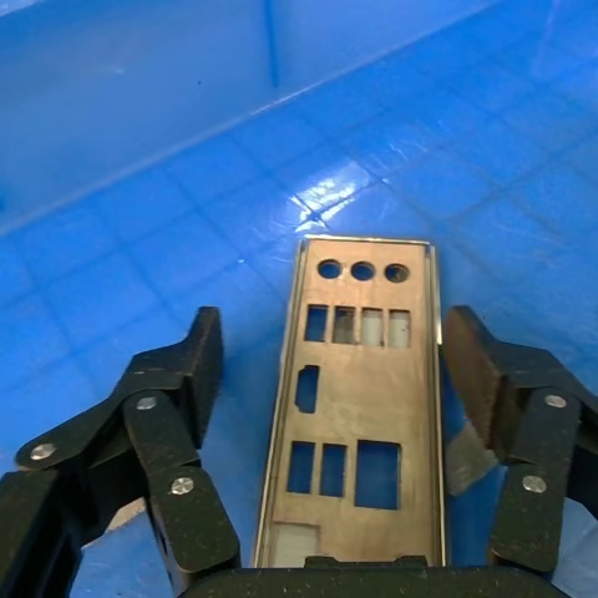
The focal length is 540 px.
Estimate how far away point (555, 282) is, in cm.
21.3
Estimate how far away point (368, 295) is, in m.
0.212
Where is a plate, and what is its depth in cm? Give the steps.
Location: (351, 400)
Edges: (277, 402), (440, 399)
Apparent size = sqrt((440 - 277)**2 + (402 - 399)**2) = 163 px
Real size ~ 5.5 cm
Depth = focal length * real size / apparent size = 540 * 5.5 / 163 = 18.2 cm
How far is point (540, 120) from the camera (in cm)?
27.5
